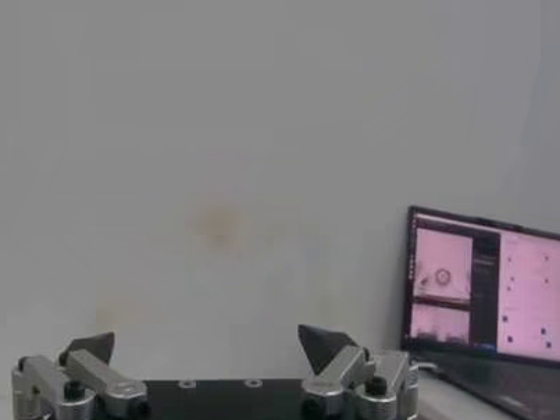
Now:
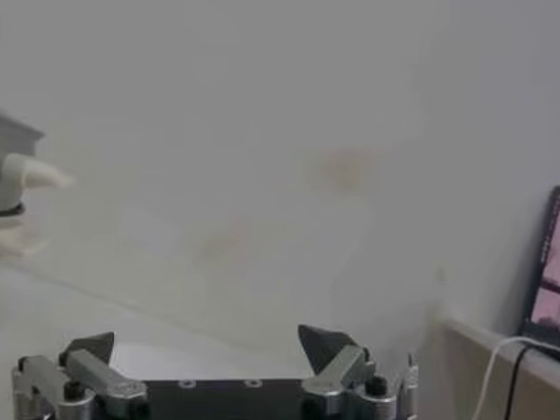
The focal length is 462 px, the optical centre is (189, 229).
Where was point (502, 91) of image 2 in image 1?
[343, 128]
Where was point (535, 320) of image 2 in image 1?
[414, 335]
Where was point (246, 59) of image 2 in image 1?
[98, 135]
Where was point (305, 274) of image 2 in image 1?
[195, 332]
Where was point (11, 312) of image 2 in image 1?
out of view
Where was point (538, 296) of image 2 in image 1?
[413, 312]
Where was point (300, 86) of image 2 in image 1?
[155, 154]
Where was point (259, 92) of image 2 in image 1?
[116, 165]
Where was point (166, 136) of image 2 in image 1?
[31, 223]
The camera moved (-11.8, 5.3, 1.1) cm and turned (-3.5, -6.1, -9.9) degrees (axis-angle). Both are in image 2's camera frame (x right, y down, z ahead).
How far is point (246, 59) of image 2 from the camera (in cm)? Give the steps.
Match in image 1: (98, 135)
Lens distortion: small
Corrected for the turn = (98, 135) rotated by (3.5, 6.1, 9.9) degrees = (167, 97)
Shift in x = 167 - 246 = -79 px
Pixels from centre = 167 - 189 = -22 px
Depth = (focal length × move right - pixels from centre × move ahead) / shift = (462 × (-11.8) - (-22) × 1.1) / (-79) = (-5451.6 - (-24.2)) / (-79) = -5427.4 / (-79) = 68.7 cm
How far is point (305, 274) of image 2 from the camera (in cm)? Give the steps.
Match in image 1: (195, 332)
Lens distortion: small
Corrected for the turn = (195, 332) rotated by (3.5, 6.1, 9.9) degrees = (229, 307)
Shift in x = 229 - 305 = -76 px
Pixels from centre = 229 - 189 = 40 px
Depth = (focal length × move right - pixels from centre × move ahead) / shift = (462 × (-11.8) - 40 × 1.1) / (-76) = (-5451.6 - 44) / (-76) = -5495.6 / (-76) = 72.3 cm
